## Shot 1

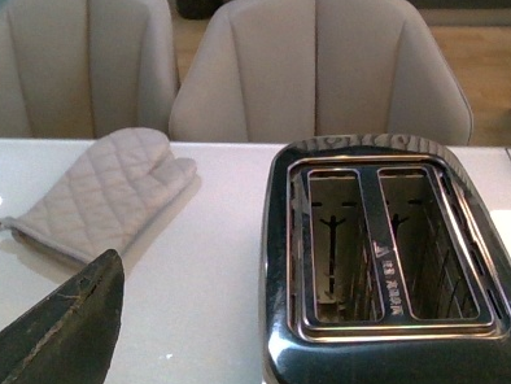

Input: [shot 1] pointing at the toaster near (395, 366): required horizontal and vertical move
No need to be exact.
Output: It needs 2 in right and 6 in down.
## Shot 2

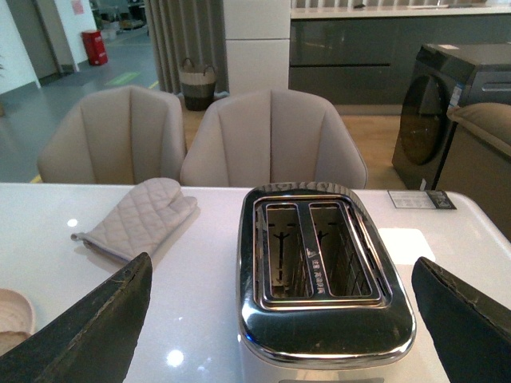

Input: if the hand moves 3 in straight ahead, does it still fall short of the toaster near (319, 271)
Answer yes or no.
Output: yes
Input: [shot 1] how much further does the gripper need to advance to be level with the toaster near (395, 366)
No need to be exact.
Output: Around 4 in to go.
